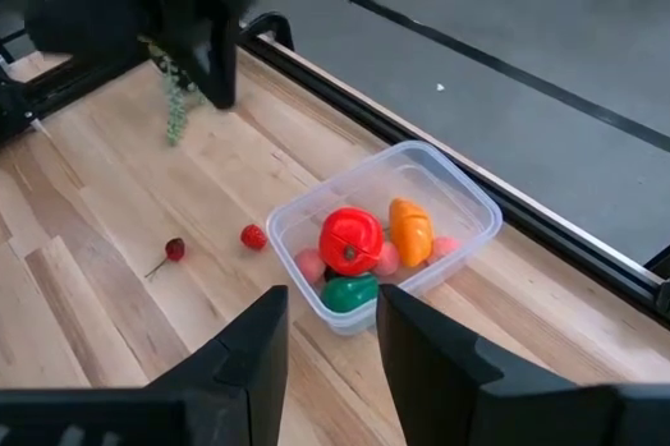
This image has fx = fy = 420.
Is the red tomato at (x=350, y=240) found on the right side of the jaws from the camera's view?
yes

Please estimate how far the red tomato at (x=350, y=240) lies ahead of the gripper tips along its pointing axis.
23.3cm

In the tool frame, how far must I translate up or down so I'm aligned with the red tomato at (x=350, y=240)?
down by 7.7cm

